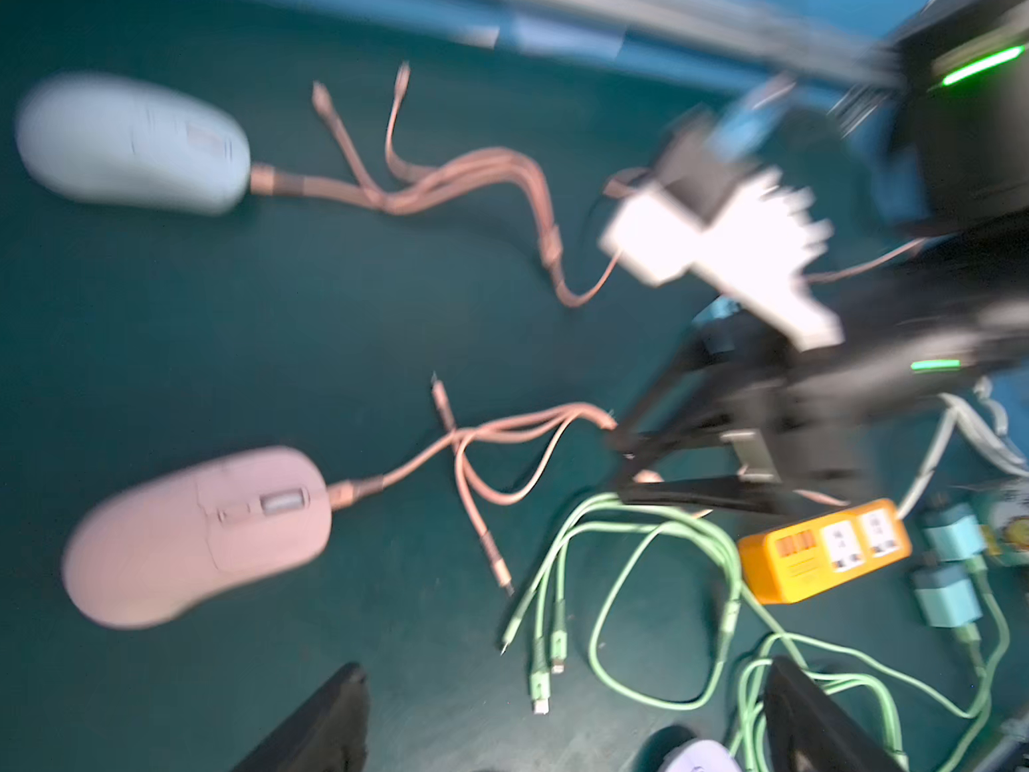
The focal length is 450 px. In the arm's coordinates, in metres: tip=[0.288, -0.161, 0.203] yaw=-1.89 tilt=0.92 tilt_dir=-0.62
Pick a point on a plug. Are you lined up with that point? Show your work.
Plug: pixel (349, 490)
Going straight down, the gripper lands at: (444, 636)
Gap right in the picture ≈ -0.062 m
Gap up in the picture ≈ 0.072 m
Picture right, in the arm's axes = (cos(yaw), sin(yaw)) = (cos(-1.89), sin(-1.89)) = (-0.314, -0.949)
Picture up, in the arm's axes = (-sin(yaw), cos(yaw)) = (0.949, -0.314)
Move = gap right × picture right + gap up × picture up = -0.062 × (-0.314, -0.949) + 0.072 × (0.949, -0.314) = (0.088, 0.036) m
New position = tip + move = (0.288, -0.161) + (0.088, 0.036) = (0.376, -0.125) m
Length of the move = √(0.088² + 0.036²) = 0.095 m
Lined up (within 0.02 m)? 0.095 ≥ 0.02, so no
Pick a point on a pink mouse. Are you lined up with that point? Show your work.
Pink mouse: pixel (197, 533)
Going straight down, the gripper lands at: (444, 636)
Gap right in the picture ≈ -0.122 m
Gap up in the picture ≈ 0.043 m
Picture right, in the arm's axes = (cos(yaw), sin(yaw)) = (cos(-1.89), sin(-1.89)) = (-0.314, -0.949)
Picture up, in the arm's axes = (-sin(yaw), cos(yaw)) = (0.949, -0.314)
Move = gap right × picture right + gap up × picture up = -0.122 × (-0.314, -0.949) + 0.043 × (0.949, -0.314) = (0.079, 0.102) m
New position = tip + move = (0.288, -0.161) + (0.079, 0.102) = (0.367, -0.059) m
Length of the move = √(0.079² + 0.102²) = 0.129 m
Lined up (within 0.02 m)? 0.129 ≥ 0.02, so no
